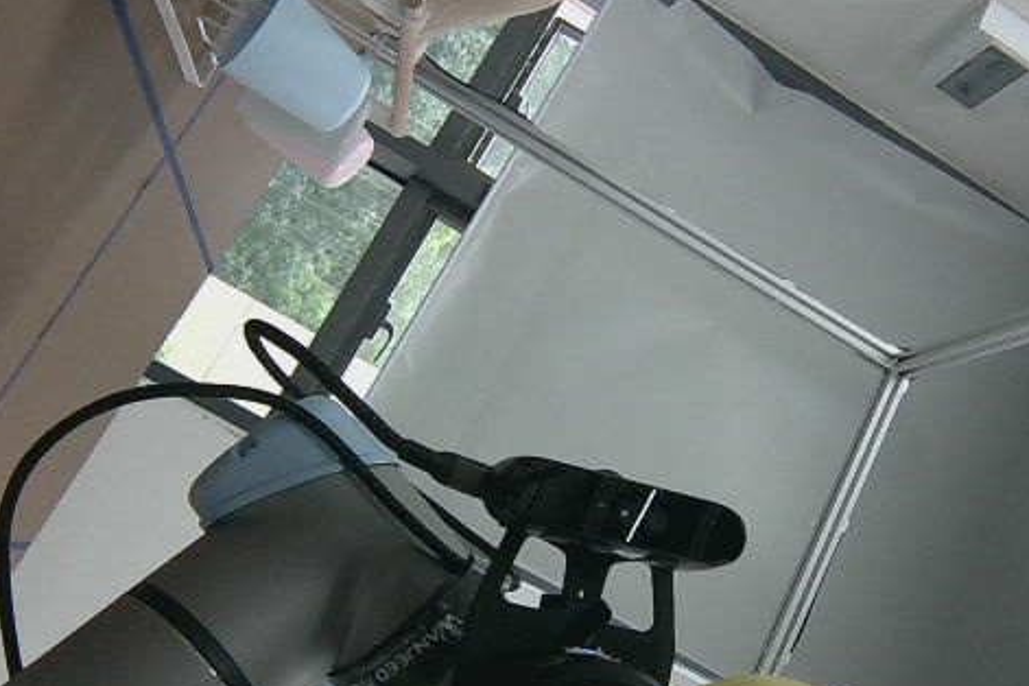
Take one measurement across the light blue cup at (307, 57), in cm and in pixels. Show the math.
True span ≈ 6.5 cm
Opposite edges: (273, 102), (331, 26)
Span in the image = √((331 - 273)² + (102 - 26)²) = 96 px
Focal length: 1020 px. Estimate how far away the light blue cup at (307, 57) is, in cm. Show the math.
Distance from the camera = focal length × true span / span in the image = 1020 × 6.5 / 96 = 69.1 cm
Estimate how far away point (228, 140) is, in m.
1.061
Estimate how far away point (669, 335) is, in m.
2.789
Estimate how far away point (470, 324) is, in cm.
266.7
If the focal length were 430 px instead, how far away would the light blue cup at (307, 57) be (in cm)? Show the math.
Distance from the camera = focal length × true span / span in the image = 430 × 6.5 / 96 = 29.1 cm
